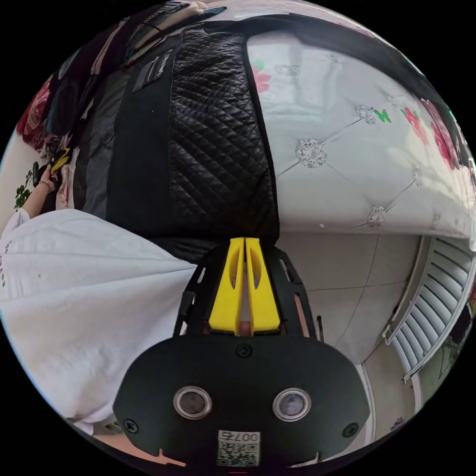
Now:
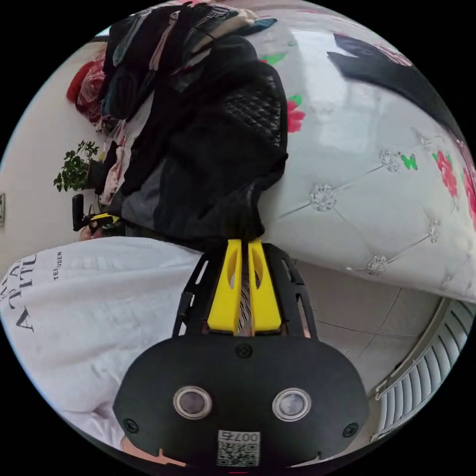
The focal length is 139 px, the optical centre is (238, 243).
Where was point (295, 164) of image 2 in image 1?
moved
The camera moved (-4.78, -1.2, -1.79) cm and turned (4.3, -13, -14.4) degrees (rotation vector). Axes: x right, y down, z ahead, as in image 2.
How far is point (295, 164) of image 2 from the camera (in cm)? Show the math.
In image 1: it moved, so can't triangulate
Depth by eye ~ 16.4 cm
